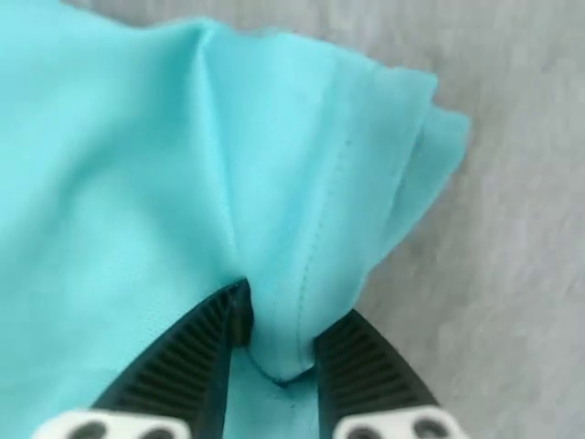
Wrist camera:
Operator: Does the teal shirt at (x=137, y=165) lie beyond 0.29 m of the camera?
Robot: no
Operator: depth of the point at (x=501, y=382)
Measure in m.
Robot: Somewhere near 0.192 m.
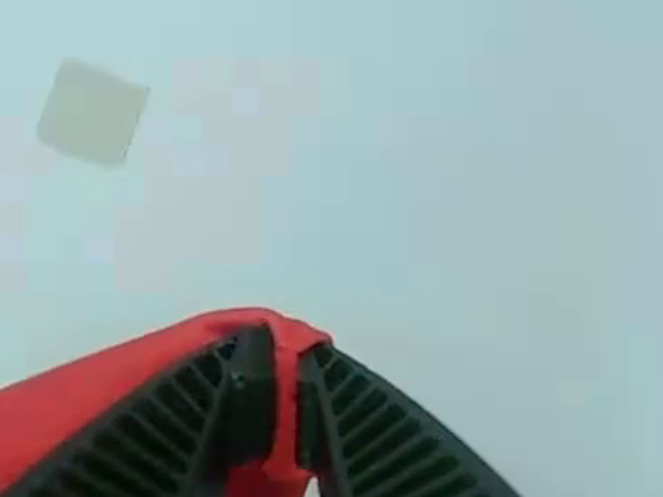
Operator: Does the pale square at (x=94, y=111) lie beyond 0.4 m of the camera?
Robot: yes
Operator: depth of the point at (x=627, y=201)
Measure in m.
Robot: Somewhere near 0.587 m.
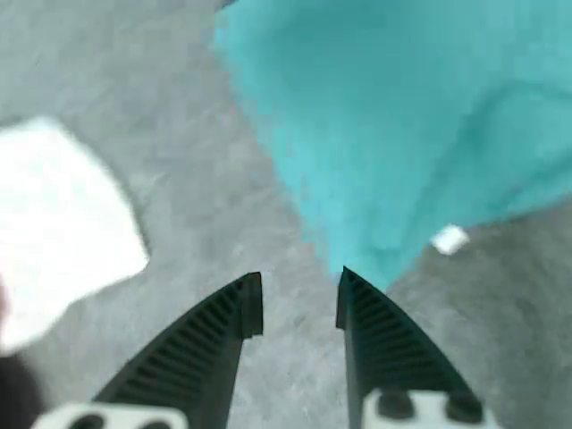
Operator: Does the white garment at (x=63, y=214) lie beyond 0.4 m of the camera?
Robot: no
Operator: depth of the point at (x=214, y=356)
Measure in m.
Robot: Somewhere near 0.094 m.
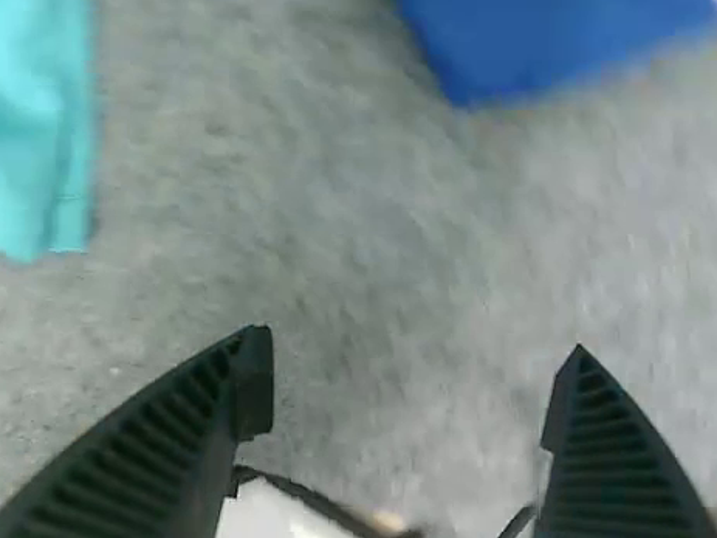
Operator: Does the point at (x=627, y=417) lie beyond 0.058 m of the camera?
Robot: yes
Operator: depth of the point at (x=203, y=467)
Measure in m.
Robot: Somewhere near 0.099 m.
